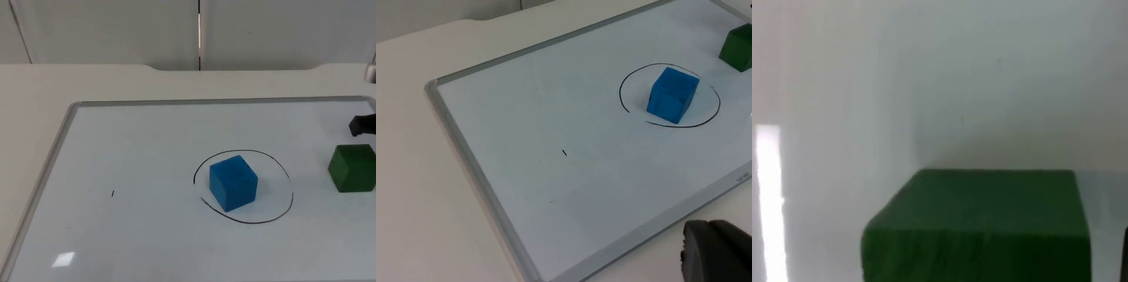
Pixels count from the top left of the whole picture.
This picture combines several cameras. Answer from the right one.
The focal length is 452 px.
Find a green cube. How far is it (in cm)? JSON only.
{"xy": [977, 237], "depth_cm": 9.4}
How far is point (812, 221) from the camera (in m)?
0.157
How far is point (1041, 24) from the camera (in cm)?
13.4
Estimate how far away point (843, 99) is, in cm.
14.8
